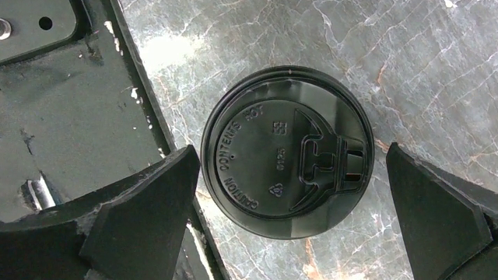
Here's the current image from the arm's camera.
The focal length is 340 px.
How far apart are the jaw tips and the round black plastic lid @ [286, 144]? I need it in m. about 0.005 m
